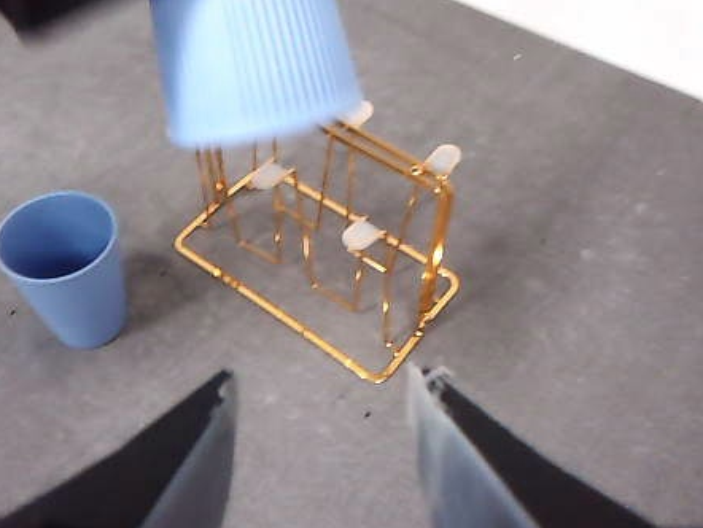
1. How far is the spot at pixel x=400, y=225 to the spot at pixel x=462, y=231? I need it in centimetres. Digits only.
5.7
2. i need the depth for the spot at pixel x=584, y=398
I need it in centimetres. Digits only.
56.0
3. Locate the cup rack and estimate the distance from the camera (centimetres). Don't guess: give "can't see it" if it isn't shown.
x=326, y=250, 63.5 cm
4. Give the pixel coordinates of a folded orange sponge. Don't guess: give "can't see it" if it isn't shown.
can't see it
